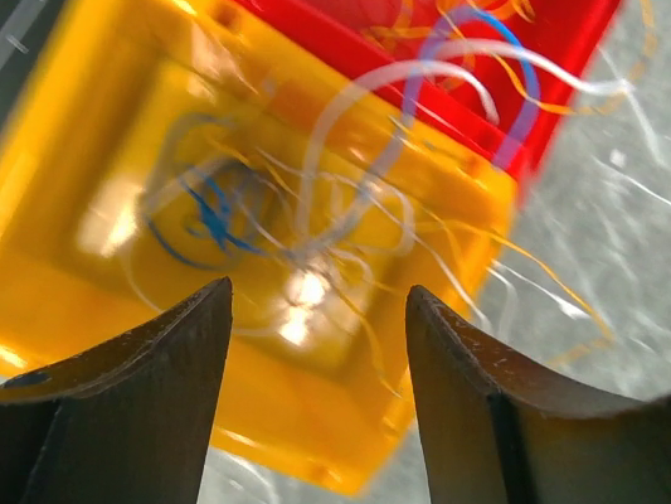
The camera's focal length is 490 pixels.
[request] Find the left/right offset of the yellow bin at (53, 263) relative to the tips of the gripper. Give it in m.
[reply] Approximately 0.107 metres left.
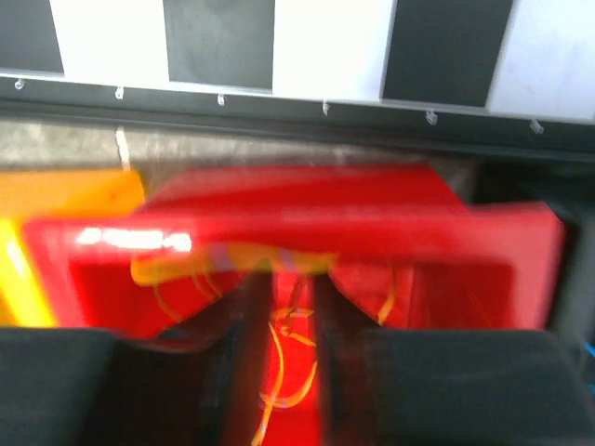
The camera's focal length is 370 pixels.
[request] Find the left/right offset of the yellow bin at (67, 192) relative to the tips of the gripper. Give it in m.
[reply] Approximately 0.078 metres left.
